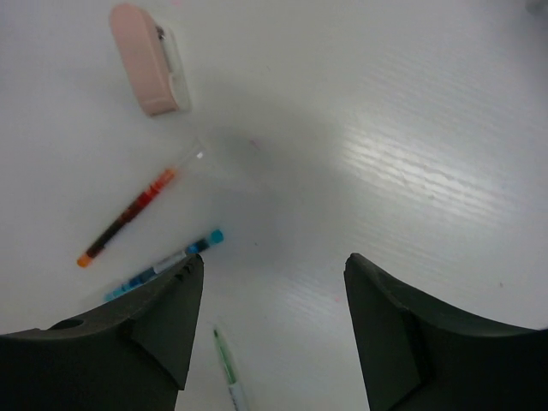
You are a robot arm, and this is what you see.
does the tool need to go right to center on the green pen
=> nope
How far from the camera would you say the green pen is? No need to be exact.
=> about 27 cm
